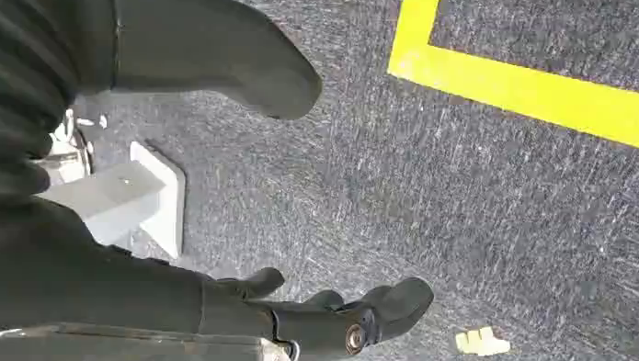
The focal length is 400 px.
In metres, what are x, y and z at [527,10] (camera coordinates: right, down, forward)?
(0.273, -0.224, 0.524)

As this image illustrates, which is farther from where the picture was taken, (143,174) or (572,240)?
(143,174)

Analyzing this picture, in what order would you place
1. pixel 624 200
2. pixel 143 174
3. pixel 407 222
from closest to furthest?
pixel 624 200, pixel 407 222, pixel 143 174

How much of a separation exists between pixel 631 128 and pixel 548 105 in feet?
0.319

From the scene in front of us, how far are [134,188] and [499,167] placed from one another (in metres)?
0.988

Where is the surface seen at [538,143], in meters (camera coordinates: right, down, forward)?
(0.304, -0.051, 0.548)

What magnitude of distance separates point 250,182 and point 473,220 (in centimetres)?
54.2

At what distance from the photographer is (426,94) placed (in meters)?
0.639

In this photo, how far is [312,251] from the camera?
890mm

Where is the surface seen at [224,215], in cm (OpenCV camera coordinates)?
(-25.5, 9.5, 107.4)

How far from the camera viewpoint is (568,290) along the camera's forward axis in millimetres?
562

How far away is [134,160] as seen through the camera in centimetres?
128.6

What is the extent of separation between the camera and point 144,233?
4.600 ft

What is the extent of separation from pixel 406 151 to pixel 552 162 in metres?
0.224

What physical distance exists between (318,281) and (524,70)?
59.5 cm

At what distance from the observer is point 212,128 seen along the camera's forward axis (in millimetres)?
1026

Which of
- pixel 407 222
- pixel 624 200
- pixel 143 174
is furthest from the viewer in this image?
pixel 143 174

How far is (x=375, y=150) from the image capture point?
72.4cm

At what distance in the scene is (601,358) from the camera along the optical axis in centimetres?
55.4

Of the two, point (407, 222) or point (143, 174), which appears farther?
point (143, 174)

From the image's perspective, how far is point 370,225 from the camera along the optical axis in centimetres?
77.1

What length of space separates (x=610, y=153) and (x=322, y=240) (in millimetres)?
540

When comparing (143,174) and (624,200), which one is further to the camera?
(143,174)
